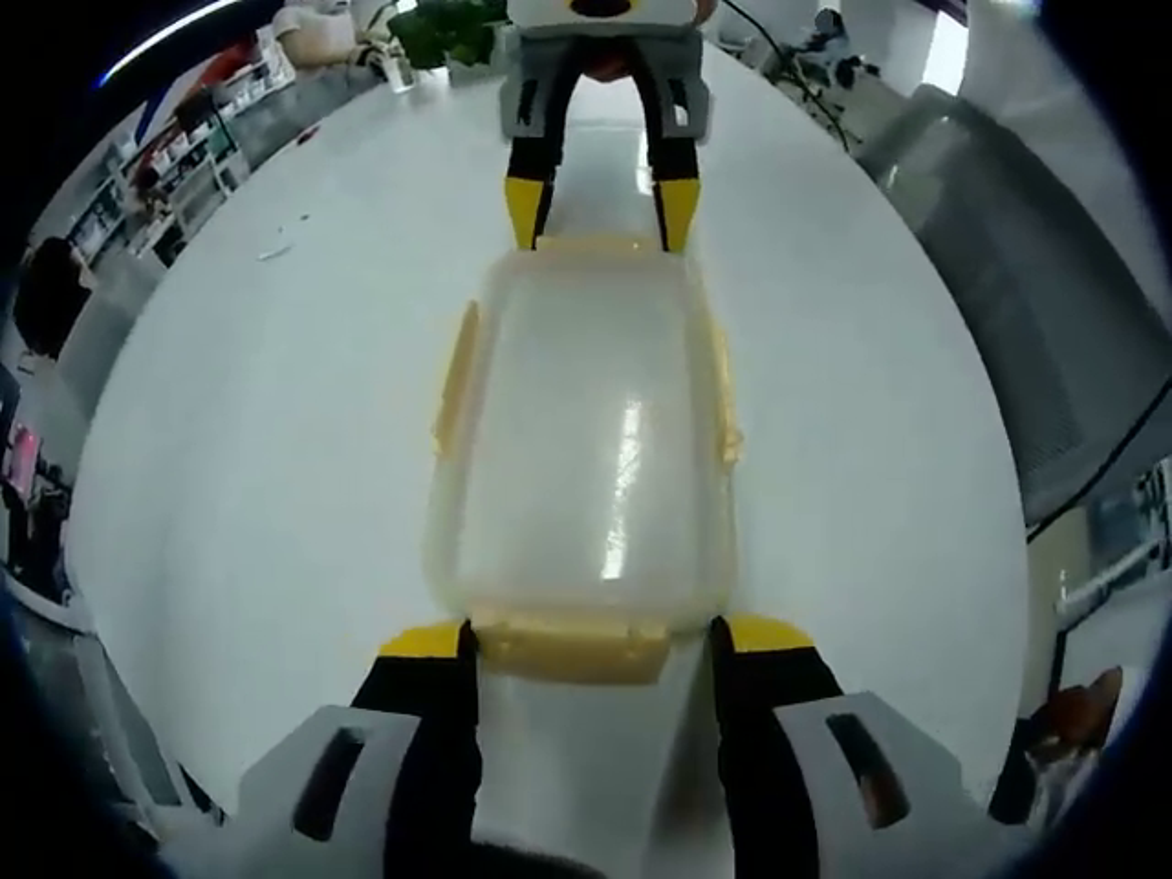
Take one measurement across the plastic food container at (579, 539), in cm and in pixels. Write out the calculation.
Real span ≈ 11.6 cm
Opposite edges: (438, 455), (731, 463)
Apparent span = √((731 - 438)² + (463 - 455)²) = 293 px
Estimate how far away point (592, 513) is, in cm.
13.2
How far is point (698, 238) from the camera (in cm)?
20.9
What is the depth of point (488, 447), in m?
0.148
